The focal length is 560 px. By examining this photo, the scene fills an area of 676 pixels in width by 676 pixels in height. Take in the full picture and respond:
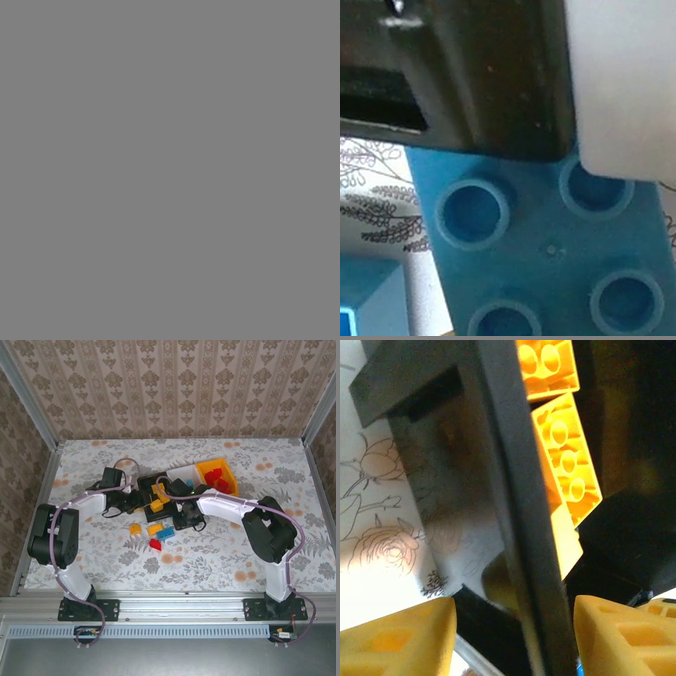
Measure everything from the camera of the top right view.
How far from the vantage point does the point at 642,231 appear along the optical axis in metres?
0.07

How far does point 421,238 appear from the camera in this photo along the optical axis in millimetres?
119

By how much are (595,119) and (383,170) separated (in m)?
0.07

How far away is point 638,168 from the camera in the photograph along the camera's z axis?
2.31 inches

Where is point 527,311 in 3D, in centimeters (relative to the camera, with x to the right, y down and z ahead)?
(0.3, 1.9, 7.3)

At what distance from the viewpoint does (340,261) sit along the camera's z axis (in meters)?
0.12

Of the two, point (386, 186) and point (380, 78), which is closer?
point (380, 78)

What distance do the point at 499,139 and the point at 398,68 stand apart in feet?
0.04

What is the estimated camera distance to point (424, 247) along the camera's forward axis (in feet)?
0.39

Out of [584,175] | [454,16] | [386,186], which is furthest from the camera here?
[386,186]

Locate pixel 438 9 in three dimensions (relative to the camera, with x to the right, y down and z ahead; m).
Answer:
(-0.006, -0.013, 0.048)

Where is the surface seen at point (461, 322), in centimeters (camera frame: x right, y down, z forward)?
(-0.6, 2.1, 7.8)

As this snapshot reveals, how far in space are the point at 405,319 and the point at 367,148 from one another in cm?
3.7

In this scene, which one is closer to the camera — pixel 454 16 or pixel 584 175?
pixel 454 16

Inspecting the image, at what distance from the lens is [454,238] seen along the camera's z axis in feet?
0.24

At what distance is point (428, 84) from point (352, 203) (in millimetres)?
72

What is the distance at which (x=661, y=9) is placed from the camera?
1.76 inches

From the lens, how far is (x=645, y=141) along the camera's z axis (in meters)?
0.06

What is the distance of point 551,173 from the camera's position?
74 mm

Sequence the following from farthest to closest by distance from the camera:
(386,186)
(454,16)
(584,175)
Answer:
(386,186)
(584,175)
(454,16)

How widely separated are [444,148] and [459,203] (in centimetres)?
1.6

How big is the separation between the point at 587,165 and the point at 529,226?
0.058 feet

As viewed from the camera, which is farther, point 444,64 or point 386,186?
point 386,186
